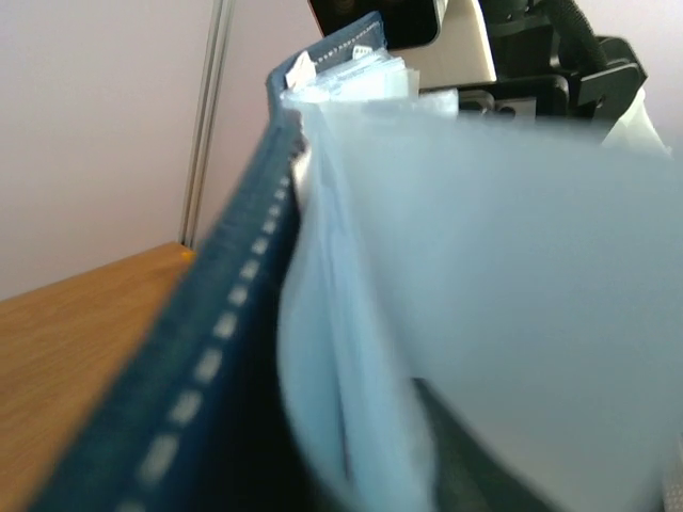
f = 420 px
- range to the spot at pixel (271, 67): 33 in
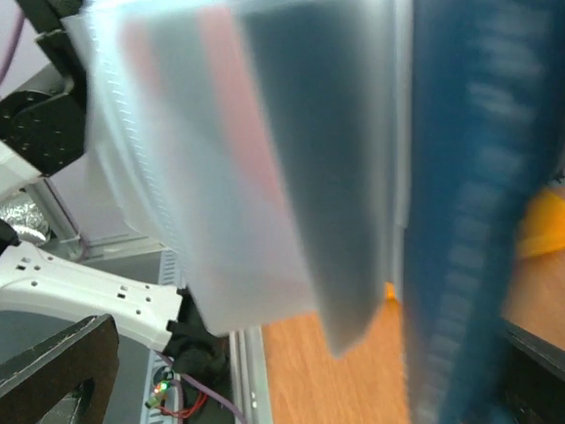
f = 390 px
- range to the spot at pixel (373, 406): 20 in
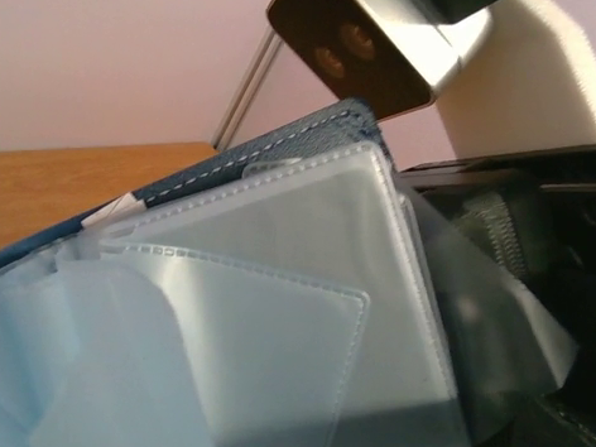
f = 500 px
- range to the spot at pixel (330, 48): 5 in
